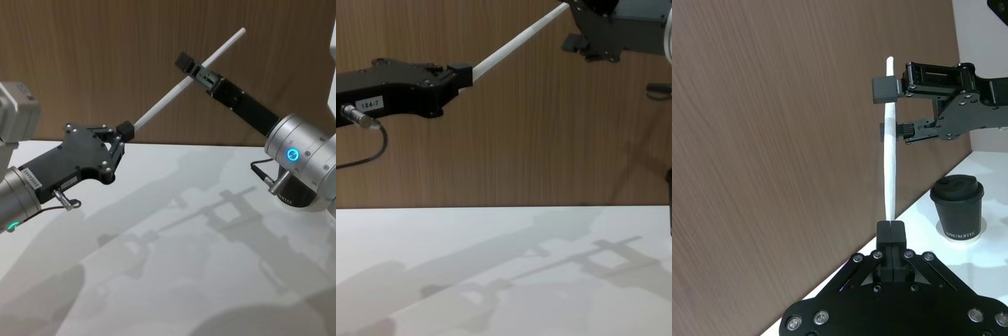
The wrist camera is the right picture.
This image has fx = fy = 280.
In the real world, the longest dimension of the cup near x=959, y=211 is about 114 mm.
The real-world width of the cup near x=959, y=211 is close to 73 mm.
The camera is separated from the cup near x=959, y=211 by 448 mm.
